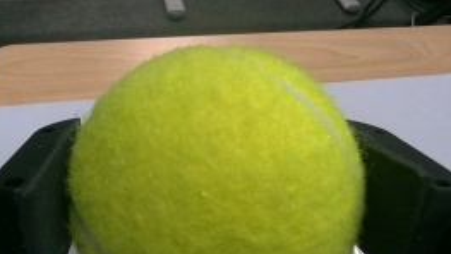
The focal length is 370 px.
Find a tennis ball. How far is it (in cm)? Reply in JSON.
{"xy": [215, 179], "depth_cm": 7.3}
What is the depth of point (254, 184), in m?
0.073
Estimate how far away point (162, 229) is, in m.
0.076
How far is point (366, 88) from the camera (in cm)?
34.5
